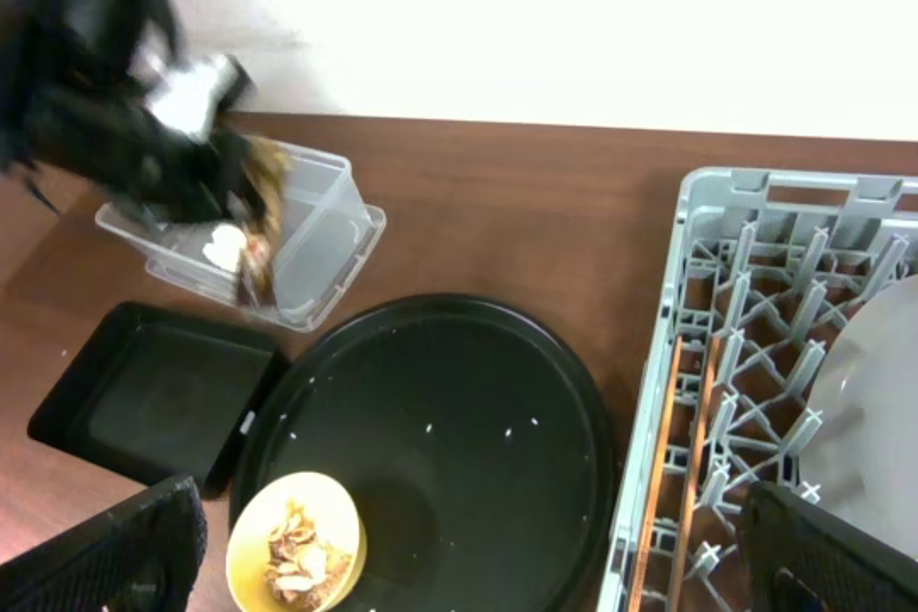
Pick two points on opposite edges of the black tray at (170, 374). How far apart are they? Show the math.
Actual size ~ 19.5 cm
Edges: (124, 475), (188, 316)
Size in pixels = sqrt((188 - 124)**2 + (475 - 316)**2) = 171 px
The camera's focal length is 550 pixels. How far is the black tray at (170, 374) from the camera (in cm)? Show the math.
Depth = focal length * actual size / size in pixels = 550 * 19.5 / 171 = 62.7 cm
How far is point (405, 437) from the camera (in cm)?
53.6
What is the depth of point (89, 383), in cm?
67.5
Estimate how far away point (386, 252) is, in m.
0.684
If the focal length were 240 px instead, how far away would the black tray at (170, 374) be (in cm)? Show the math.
Depth = focal length * actual size / size in pixels = 240 * 19.5 / 171 = 27.4 cm
